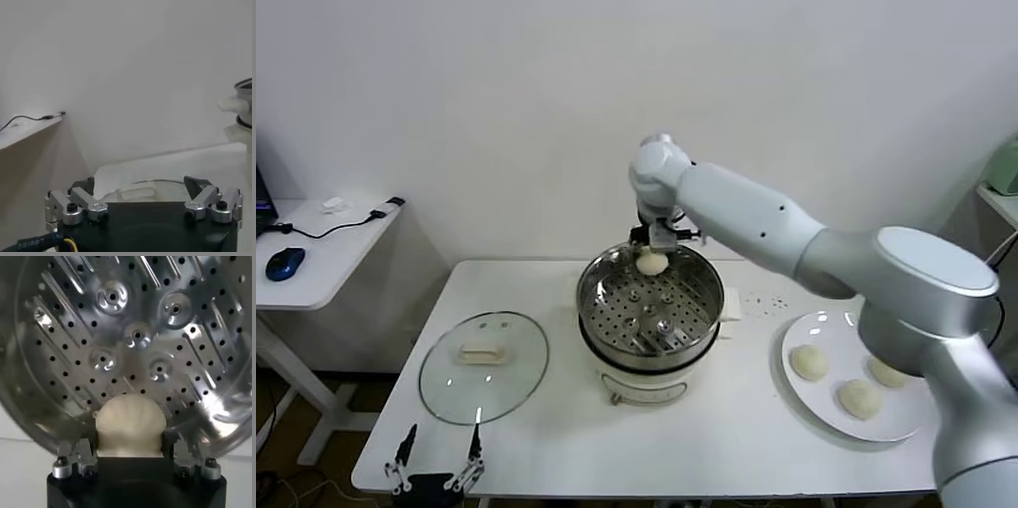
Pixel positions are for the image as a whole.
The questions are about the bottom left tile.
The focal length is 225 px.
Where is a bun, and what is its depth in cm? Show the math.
Location: (129, 425)
Edge pixels: (95, 425), (166, 425)
Size in the image = 166 − 95 = 71 px
True size ≈ 7.3 cm
Distance from the camera = focal length × true size / size in the image = 225 × 7.3 / 71 = 23.1 cm
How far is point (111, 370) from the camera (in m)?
0.283
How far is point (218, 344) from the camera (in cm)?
27.1
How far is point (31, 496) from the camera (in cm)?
37.9
